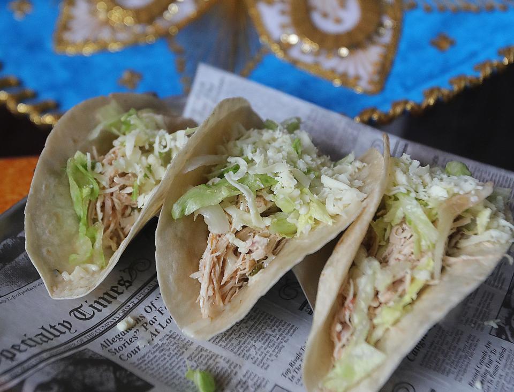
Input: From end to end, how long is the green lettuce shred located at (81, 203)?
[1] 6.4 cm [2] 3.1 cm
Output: 1
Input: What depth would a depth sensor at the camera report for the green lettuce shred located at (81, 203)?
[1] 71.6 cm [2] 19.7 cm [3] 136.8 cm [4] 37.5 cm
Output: 4
